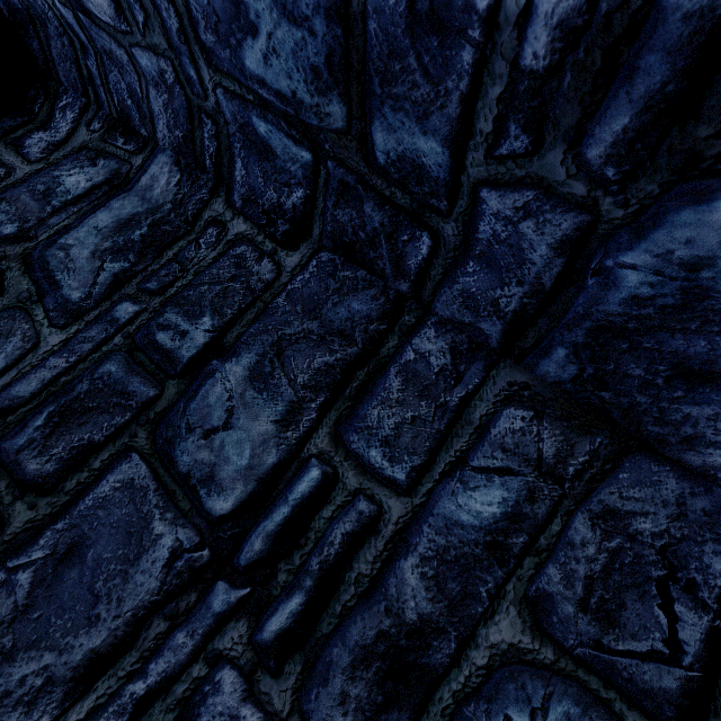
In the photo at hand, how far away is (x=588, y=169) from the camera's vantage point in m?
0.88

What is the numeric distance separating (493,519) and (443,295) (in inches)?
34.4

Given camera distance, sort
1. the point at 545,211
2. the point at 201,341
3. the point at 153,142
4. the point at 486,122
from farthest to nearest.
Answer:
the point at 153,142, the point at 201,341, the point at 545,211, the point at 486,122

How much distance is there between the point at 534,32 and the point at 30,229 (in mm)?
2540

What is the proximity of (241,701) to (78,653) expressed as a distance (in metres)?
0.56

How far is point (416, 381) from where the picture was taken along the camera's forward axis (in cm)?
154

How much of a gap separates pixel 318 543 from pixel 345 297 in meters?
1.02

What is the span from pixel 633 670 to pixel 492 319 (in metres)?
1.20

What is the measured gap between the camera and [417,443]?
1430 millimetres

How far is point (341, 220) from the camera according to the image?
5.25ft

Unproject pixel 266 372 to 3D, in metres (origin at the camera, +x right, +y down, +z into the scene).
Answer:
(-0.41, 0.05, 1.59)

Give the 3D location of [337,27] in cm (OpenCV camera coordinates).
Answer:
(-7, -94, 102)

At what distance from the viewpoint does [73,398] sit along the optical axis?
156cm

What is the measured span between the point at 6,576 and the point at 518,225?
2109 mm

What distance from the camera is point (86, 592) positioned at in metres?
1.25

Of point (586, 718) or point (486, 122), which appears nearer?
point (486, 122)

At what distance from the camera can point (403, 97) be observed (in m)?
1.05

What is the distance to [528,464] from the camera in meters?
1.38

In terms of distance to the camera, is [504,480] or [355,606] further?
[504,480]

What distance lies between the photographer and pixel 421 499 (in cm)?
134

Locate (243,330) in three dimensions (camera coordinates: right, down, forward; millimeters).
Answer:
(-544, -139, 1683)

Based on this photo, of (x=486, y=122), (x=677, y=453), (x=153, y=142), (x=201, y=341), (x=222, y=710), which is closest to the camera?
(x=486, y=122)

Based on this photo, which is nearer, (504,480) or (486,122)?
(486,122)
